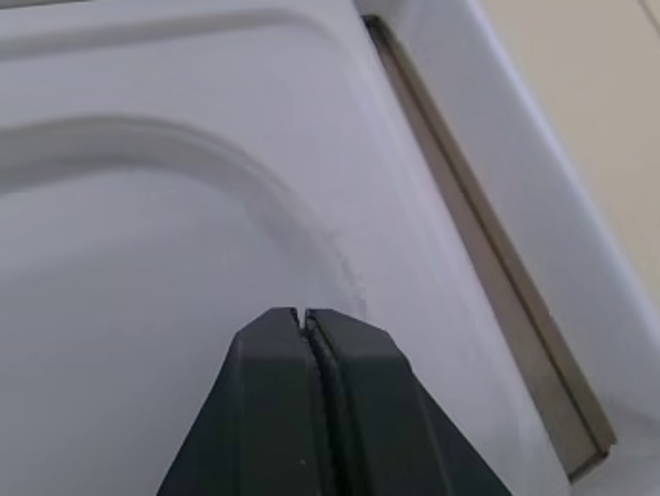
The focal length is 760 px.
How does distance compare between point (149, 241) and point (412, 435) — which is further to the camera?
point (149, 241)

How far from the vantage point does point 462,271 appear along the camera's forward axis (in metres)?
0.120

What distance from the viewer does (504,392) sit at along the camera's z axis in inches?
4.48

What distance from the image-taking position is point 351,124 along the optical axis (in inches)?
4.92

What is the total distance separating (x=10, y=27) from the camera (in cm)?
10.6

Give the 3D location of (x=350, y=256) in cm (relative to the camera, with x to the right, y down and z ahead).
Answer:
(0.3, 0.1, 11.3)

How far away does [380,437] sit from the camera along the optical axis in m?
0.068

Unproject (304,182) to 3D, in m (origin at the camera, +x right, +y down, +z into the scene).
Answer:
(-0.004, -0.010, 0.116)

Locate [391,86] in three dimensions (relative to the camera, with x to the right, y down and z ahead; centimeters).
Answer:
(1.1, -2.8, 13.7)

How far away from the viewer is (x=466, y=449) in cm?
7.1

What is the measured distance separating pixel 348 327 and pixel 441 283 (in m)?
0.030

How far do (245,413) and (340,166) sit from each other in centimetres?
5.9

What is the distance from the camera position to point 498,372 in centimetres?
11.5

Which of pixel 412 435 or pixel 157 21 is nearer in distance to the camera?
pixel 412 435

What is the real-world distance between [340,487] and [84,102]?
68 mm

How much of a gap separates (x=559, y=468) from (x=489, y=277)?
0.030 m

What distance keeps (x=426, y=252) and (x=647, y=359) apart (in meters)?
0.035

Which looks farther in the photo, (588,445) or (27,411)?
(588,445)

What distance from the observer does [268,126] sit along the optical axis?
4.64 inches

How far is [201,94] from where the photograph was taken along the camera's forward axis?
115 millimetres

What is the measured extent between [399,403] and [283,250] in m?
0.043
